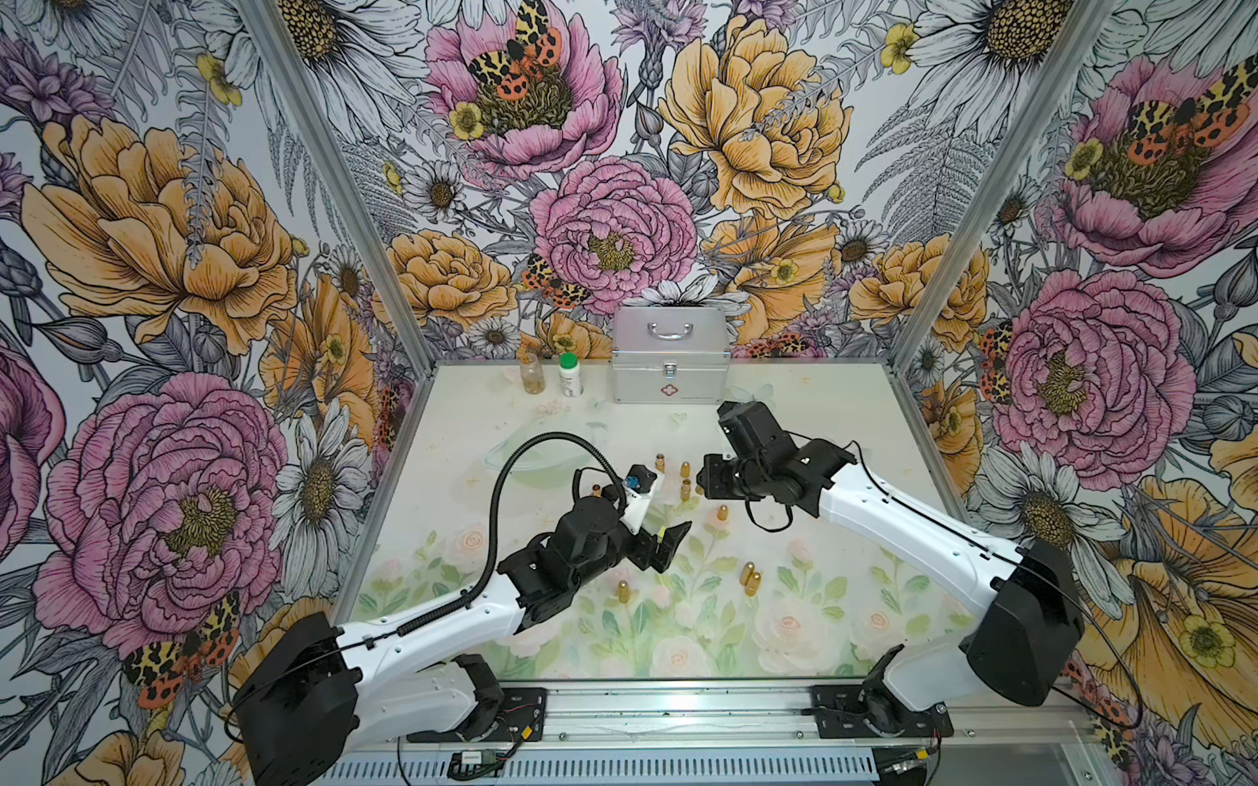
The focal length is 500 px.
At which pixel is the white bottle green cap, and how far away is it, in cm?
(569, 367), 111.3 cm
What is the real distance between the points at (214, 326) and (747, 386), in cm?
98.0
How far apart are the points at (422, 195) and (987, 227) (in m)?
1.088
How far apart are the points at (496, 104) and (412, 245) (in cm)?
34.8
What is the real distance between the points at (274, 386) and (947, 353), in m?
1.282
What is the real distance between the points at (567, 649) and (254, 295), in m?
0.719
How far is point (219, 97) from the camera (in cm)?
66.3
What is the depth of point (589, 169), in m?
0.918
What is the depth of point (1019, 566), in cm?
44.2
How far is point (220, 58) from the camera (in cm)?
66.7
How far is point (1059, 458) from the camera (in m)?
0.803
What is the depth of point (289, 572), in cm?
79.2
